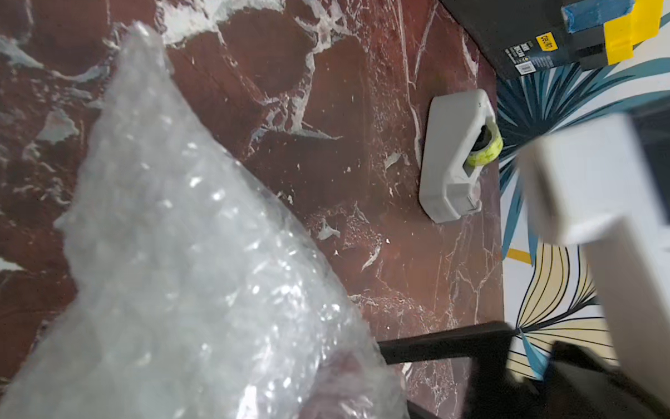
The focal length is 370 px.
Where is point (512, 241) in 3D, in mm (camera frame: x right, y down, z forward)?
(291, 55, 676)

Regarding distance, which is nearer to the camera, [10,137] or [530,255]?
[10,137]

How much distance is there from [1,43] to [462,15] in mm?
472

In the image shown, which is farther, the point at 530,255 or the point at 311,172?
the point at 530,255

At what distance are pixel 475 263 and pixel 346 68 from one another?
33.0 cm

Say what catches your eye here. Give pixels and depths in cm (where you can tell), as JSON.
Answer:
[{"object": "grey tape dispenser", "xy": [453, 157], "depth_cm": 37.6}, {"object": "mug", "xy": [340, 393]}, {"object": "bubble wrap", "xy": [156, 289]}]

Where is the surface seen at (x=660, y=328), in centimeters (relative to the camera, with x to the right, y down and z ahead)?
(8.5, 3.0, 11.0)

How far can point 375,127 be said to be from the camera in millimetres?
320

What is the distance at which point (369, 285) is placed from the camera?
29.5 centimetres

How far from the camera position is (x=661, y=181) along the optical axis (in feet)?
0.35

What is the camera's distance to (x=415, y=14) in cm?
40.0

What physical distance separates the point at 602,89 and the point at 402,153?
17.04 inches

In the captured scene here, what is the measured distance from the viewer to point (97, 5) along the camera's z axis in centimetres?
14.2

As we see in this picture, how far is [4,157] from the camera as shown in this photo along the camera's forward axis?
0.11m

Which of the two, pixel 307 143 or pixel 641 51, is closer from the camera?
pixel 307 143

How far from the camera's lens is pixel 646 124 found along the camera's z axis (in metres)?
0.11

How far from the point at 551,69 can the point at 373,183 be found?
496mm

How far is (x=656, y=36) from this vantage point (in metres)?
0.59
